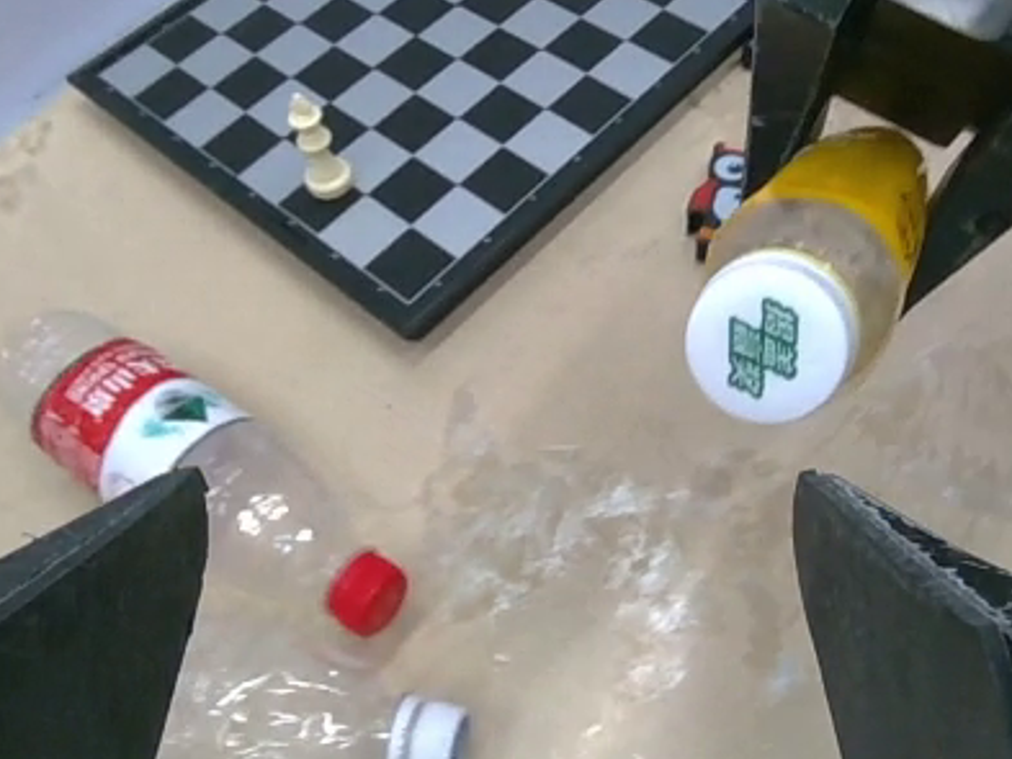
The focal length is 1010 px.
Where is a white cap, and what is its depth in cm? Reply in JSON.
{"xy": [778, 371], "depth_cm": 17.8}
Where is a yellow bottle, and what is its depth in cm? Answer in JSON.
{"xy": [812, 258], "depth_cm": 18.4}
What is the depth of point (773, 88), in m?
0.264
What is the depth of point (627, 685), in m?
0.407
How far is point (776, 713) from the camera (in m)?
0.395
